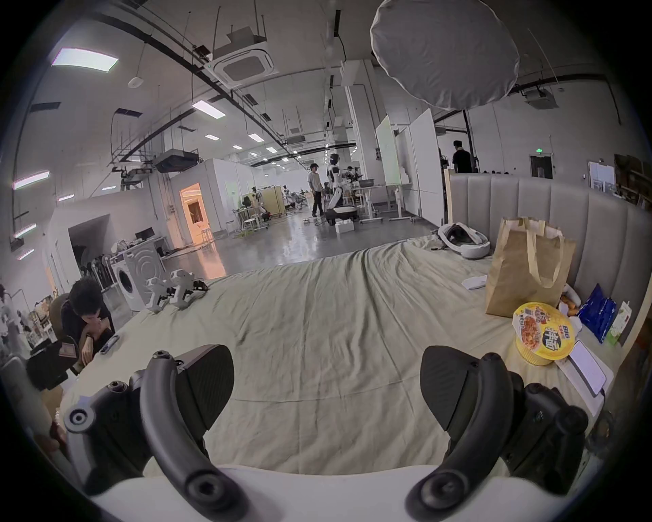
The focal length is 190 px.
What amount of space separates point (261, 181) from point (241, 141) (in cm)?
192.2

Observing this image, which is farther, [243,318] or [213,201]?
[213,201]

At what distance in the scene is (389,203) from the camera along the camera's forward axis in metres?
4.742

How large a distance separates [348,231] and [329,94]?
5438mm

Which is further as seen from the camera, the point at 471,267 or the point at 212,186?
the point at 212,186

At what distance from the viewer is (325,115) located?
6.079 metres

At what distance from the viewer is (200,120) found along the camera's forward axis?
442.9cm

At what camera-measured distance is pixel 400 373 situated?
332mm

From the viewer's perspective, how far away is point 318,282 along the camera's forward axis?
780 mm

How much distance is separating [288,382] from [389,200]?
5299 mm

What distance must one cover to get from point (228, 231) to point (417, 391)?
719.8 cm

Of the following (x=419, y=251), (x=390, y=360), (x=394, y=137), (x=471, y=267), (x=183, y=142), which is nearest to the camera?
(x=390, y=360)

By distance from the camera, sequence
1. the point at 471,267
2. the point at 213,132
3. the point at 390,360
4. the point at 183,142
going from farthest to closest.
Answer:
the point at 213,132 → the point at 183,142 → the point at 471,267 → the point at 390,360

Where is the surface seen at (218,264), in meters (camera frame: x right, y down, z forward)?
(-2.137, 0.051, 3.469)

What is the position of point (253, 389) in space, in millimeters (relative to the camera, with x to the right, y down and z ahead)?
(-159, 281, 348)

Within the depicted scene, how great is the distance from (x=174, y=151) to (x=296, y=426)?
7447mm

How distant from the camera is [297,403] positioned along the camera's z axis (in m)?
0.310

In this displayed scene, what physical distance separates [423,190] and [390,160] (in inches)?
47.75

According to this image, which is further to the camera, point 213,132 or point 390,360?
point 213,132

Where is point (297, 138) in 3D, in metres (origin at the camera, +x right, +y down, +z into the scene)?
(-1.097, -4.815, 6.522)

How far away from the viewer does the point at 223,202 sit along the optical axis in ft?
20.204

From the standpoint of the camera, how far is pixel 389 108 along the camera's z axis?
507.7cm

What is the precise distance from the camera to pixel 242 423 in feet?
0.871
